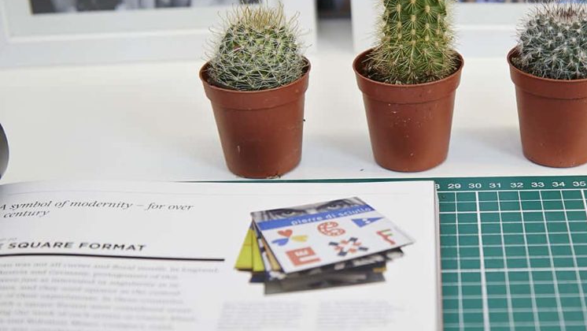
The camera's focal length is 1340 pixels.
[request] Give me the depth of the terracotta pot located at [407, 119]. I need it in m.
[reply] 0.658
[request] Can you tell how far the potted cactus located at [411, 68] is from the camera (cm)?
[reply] 65.1
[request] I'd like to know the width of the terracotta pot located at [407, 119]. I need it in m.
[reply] 0.056
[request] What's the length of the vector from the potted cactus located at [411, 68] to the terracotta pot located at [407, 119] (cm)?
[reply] 2.6
